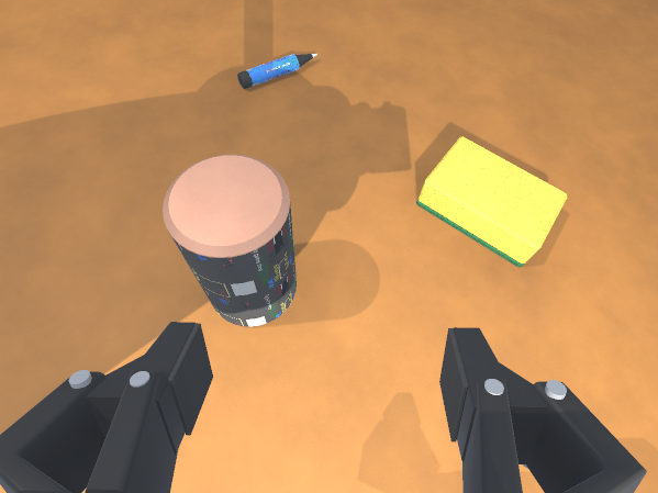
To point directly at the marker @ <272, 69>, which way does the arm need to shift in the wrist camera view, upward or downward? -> Up
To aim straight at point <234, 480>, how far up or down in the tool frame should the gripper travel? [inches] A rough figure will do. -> Down by 7 inches
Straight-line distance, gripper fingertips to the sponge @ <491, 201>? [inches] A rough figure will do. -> About 10 inches
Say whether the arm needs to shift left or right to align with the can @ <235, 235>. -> Left
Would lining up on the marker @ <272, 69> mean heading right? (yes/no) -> No
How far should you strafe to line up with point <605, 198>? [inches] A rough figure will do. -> Right by 10 inches
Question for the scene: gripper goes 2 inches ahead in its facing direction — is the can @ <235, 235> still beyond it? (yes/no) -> Yes
